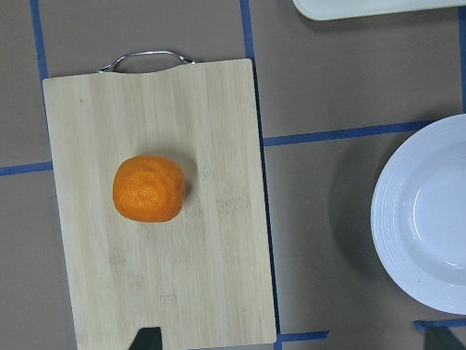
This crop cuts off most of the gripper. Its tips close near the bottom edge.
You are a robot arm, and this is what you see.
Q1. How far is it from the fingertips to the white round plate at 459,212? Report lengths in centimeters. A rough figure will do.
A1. 40 cm

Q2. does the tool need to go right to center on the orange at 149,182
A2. no

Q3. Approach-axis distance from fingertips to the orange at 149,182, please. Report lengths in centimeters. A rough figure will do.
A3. 28 cm

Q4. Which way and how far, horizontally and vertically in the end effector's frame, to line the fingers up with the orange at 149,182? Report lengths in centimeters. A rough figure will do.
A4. 12 cm left and 3 cm up

